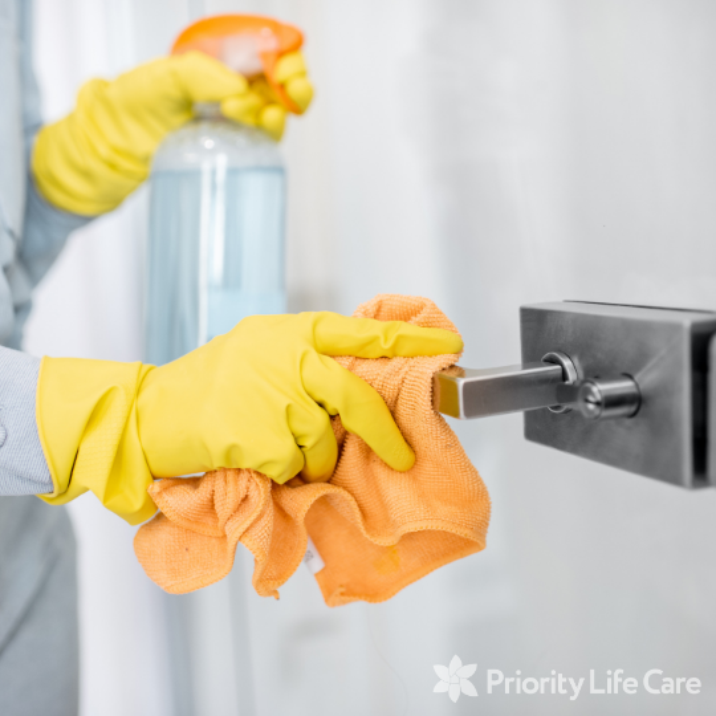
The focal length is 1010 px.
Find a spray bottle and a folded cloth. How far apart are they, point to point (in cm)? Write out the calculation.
Spray bottle: at (216, 203), depth: about 82.7 cm
Folded cloth: at (341, 509), depth: about 56.0 cm
Difference in the image plane: about 23.6 cm
Depth difference = 82.7 - 56.0 = 26.7 cm
Total distance = sqrt(difference in the image plane^2 + depth difference^2) = sqrt(23.6^2 + 26.7^2) = 35.6 cm
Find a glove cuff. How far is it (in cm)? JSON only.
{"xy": [94, 434], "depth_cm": 54.1}
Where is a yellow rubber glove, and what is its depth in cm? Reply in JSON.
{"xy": [224, 409], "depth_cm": 52.3}
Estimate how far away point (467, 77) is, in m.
0.634
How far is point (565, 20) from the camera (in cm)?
56.3
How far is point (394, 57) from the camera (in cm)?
70.7
